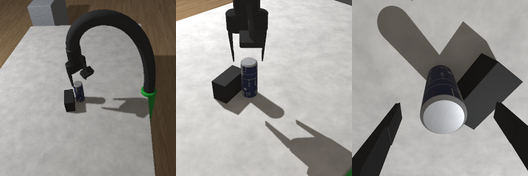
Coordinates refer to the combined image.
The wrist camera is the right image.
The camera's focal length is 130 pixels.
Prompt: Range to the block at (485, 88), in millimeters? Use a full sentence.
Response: From the lens, the block at (485, 88) is about 195 mm away.

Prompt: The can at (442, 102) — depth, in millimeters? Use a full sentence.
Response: The distance between the lens and the can at (442, 102) is 133 mm.

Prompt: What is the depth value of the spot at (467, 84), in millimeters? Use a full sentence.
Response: In this image, the depth of the spot at (467, 84) is roughly 222 mm.

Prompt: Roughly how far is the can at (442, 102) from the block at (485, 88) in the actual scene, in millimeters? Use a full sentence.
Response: The block at (485, 88) lies at a distance from the can at (442, 102) of about 92 mm.

